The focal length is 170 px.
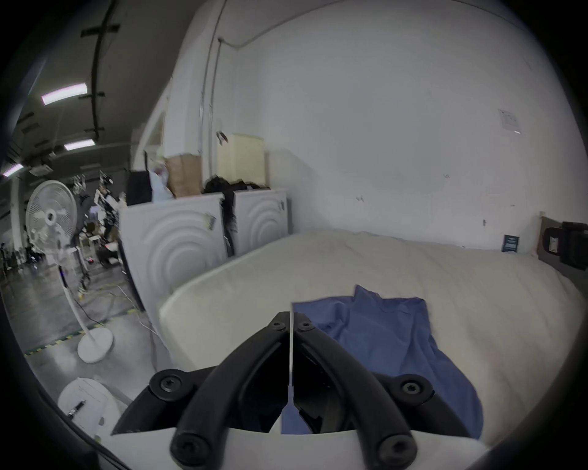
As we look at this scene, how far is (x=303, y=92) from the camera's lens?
122.2cm

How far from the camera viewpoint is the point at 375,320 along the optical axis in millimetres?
371

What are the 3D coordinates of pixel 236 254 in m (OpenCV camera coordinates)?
(-0.377, 0.119, 1.096)

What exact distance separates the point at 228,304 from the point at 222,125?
2023mm

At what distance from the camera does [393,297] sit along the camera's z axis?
0.457m

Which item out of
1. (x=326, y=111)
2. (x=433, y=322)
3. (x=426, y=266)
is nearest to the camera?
(x=433, y=322)

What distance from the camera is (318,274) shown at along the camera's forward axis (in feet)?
2.132

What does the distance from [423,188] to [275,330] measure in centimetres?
128.9

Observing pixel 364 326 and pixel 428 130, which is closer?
pixel 364 326

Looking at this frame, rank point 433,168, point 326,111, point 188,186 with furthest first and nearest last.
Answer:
point 326,111 > point 433,168 > point 188,186

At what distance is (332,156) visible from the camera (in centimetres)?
126.9

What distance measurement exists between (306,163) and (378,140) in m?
0.636

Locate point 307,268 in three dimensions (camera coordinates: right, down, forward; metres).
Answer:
(0.056, 0.132, 0.700)

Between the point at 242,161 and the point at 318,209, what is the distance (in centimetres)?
75.2

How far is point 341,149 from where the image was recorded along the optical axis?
1.212 meters

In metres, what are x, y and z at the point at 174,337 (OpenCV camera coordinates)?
(-0.326, 0.277, 0.347)

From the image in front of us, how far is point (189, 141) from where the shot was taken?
1409 millimetres

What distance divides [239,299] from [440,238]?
4.183 ft

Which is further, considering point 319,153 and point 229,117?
point 229,117

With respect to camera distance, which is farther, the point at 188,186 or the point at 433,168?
the point at 433,168

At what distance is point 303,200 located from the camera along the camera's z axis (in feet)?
4.973

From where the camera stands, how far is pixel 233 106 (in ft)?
5.579

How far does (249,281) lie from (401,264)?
0.638 metres
